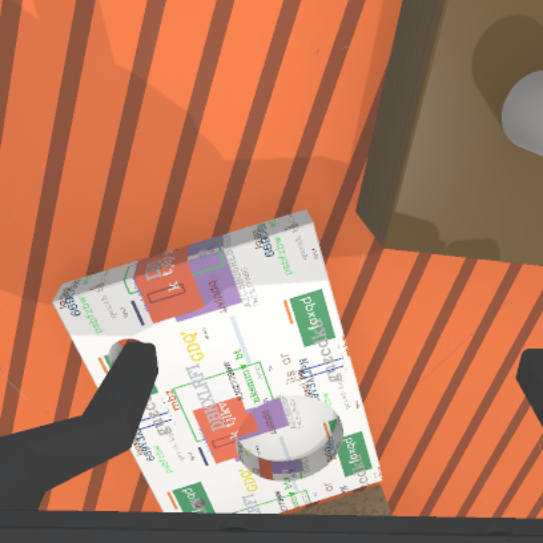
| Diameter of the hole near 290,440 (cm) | 3.7 |
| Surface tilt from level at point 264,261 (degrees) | 0 |
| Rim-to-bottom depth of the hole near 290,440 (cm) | 0.9 |
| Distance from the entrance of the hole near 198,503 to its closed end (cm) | 0.3 |
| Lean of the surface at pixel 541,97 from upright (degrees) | 0 |
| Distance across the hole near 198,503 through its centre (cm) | 0.5 |
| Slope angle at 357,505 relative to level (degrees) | 90 |
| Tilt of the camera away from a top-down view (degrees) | 25 |
